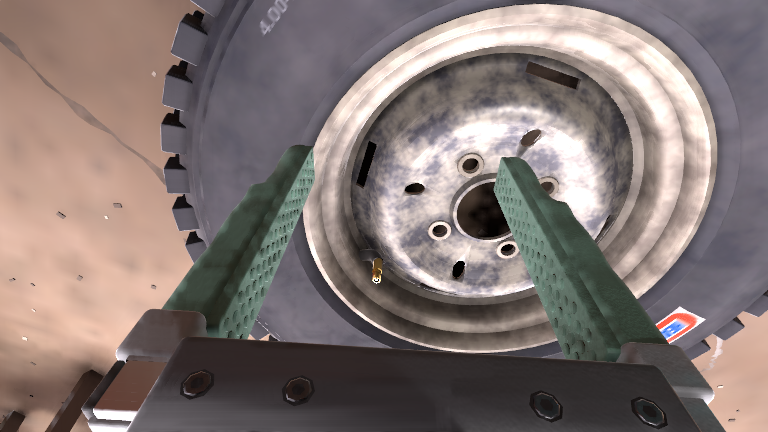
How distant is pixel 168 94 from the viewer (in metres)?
0.257

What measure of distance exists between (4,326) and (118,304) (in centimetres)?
20.9

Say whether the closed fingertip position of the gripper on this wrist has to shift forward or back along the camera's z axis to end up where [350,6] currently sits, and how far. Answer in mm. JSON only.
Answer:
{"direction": "forward", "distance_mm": 52}

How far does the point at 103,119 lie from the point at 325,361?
1.487 ft

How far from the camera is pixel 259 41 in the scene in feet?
0.758

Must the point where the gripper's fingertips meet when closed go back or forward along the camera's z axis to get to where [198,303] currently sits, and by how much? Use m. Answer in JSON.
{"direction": "back", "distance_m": 0.084}

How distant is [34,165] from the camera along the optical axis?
0.423m

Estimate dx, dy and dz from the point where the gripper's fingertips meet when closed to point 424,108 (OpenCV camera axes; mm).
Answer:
(23, -65, 134)

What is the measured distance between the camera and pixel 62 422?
0.573m

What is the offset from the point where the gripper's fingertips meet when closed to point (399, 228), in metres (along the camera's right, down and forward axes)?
(0.005, 0.033, 0.178)

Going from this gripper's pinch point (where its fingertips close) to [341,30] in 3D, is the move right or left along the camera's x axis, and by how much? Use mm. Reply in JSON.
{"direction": "left", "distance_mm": 35}

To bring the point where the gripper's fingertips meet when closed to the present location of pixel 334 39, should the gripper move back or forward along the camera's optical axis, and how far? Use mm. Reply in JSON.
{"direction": "forward", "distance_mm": 64}

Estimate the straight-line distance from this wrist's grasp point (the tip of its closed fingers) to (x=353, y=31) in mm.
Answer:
115

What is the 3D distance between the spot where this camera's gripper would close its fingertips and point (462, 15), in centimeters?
13.1

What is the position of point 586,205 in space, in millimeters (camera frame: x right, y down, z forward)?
(177, -9, 327)

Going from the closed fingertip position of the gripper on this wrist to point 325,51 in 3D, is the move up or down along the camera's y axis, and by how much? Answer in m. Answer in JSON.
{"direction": "up", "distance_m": 0.082}

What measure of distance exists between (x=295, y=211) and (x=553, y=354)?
0.363 m

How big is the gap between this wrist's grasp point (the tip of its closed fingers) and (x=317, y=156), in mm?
137

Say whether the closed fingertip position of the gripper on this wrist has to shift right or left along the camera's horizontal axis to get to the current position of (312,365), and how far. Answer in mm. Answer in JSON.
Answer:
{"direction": "left", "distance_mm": 21}

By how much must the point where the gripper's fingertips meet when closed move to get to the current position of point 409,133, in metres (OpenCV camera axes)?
(0.011, -0.045, 0.136)
